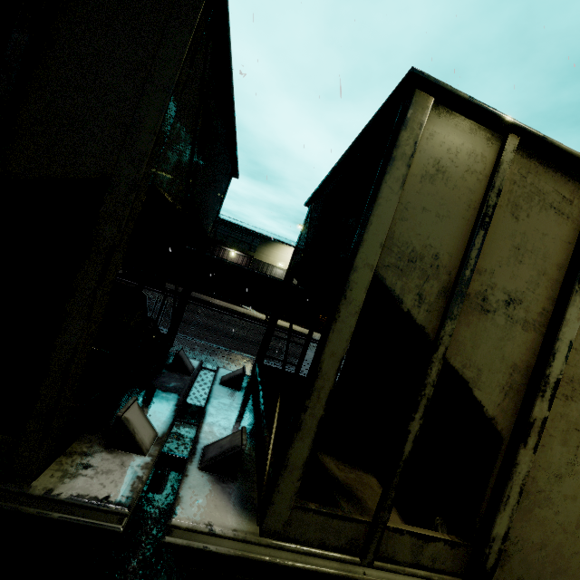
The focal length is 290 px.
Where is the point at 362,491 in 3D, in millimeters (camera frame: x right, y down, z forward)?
(523, 1464, 2105)

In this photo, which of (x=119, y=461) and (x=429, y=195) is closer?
(x=429, y=195)

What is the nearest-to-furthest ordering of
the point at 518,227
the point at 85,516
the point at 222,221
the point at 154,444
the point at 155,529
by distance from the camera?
the point at 85,516 < the point at 518,227 < the point at 154,444 < the point at 155,529 < the point at 222,221

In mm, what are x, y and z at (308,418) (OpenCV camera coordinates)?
(110, 760, 1719)

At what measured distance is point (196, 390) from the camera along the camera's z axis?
671 centimetres

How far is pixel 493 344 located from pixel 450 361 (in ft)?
1.05

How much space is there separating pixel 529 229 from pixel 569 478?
69.9 inches

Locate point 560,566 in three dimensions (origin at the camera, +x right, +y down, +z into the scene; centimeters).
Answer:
(192, 197, 206)

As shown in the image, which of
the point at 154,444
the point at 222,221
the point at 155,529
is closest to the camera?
the point at 154,444

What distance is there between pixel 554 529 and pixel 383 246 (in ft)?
7.73

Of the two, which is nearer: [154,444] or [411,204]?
[411,204]

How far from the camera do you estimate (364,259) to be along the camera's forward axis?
5.68ft

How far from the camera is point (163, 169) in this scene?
5.98 ft

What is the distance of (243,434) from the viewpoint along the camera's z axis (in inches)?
89.5

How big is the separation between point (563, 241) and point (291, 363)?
147 inches

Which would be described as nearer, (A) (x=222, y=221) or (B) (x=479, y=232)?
(B) (x=479, y=232)

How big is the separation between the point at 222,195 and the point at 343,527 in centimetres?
394

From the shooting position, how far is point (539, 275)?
1.94m

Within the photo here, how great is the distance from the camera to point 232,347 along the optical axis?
12.8 meters

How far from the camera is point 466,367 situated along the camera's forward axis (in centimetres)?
188

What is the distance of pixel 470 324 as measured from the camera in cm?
187

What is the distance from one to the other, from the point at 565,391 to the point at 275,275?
29.7 m

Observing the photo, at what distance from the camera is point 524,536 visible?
6.57ft
